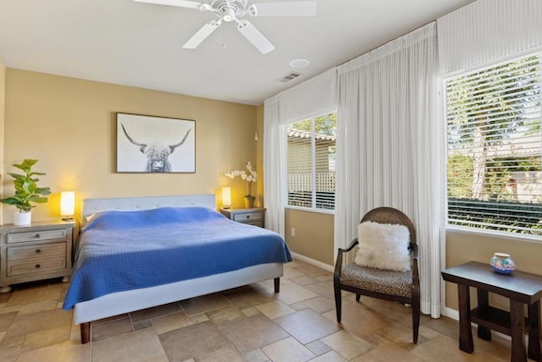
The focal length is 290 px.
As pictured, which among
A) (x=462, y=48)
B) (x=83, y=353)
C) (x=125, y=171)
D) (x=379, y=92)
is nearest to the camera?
(x=83, y=353)

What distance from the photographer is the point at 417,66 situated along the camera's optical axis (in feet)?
9.20

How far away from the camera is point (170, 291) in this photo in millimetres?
2562

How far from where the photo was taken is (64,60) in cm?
331

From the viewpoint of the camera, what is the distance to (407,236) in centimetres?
273

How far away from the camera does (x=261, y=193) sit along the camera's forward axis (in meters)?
5.35

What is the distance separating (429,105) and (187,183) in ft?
11.8

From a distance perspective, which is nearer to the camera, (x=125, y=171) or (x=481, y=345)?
(x=481, y=345)

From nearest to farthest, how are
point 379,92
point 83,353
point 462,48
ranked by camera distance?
point 83,353 → point 462,48 → point 379,92

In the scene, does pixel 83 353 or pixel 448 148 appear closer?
pixel 83 353

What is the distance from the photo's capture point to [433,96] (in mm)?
2703

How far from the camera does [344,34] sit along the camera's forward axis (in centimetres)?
288

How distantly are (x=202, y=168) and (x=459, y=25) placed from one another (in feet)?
12.6

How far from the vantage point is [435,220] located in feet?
8.82

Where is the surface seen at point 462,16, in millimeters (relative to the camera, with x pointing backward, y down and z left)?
(-2482, -1379, -1603)

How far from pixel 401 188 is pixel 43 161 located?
4420mm

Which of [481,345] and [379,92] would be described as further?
[379,92]

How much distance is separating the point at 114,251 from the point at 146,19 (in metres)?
2.05

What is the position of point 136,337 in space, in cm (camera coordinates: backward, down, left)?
(-228, 126, 109)

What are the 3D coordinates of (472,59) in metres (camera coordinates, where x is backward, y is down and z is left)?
(-2.45, -1.00, -1.66)

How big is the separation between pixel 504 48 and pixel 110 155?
4.59 metres

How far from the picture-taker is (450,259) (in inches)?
105

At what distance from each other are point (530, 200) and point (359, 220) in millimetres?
1506
